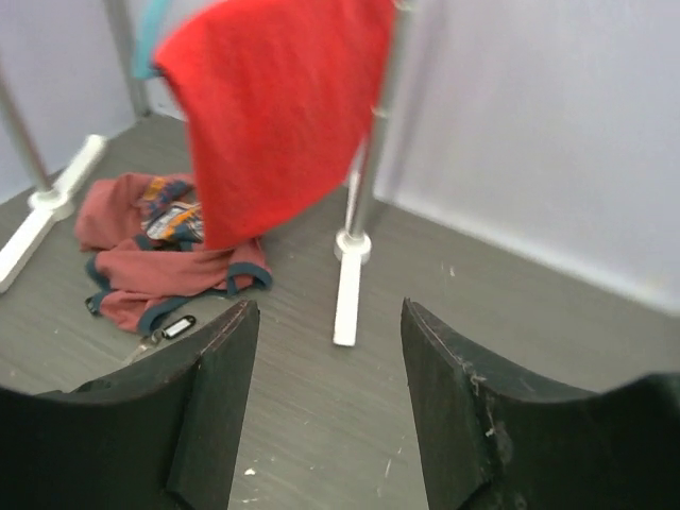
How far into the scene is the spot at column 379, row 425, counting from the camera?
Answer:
Around 19.4in.
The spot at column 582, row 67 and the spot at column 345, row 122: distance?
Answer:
Around 12.3in.
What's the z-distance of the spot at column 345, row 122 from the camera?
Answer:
Around 21.1in.
